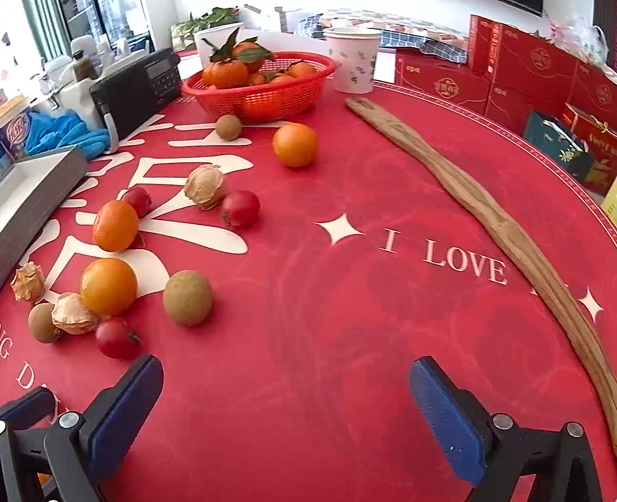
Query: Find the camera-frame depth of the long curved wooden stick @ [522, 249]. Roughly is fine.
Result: 16 centimeters
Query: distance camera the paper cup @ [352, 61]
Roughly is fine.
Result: 31 centimeters
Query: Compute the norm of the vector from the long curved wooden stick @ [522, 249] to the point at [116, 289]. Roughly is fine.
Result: 24 centimeters
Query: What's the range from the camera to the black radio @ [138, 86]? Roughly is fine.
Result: 30 centimeters
